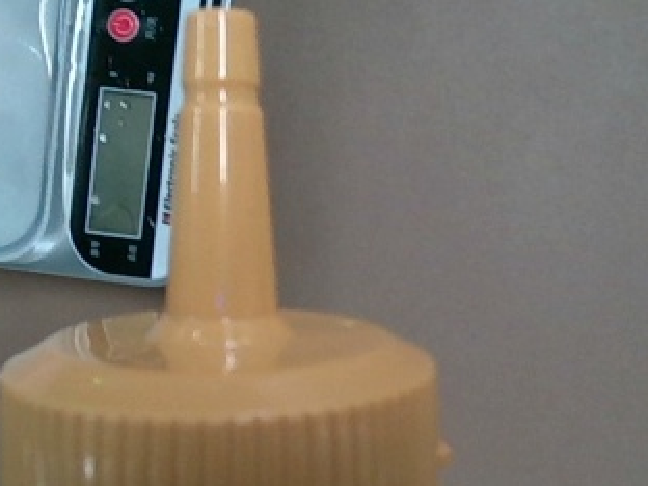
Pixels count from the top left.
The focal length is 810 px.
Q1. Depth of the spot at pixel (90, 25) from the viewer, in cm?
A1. 29.9

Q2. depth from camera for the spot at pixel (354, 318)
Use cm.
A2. 30.9

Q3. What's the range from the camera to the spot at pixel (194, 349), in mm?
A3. 88

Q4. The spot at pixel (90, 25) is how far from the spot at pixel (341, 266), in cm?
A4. 13.0

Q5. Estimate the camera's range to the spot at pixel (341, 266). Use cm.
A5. 31.6

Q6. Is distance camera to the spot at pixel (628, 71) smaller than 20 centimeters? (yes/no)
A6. No

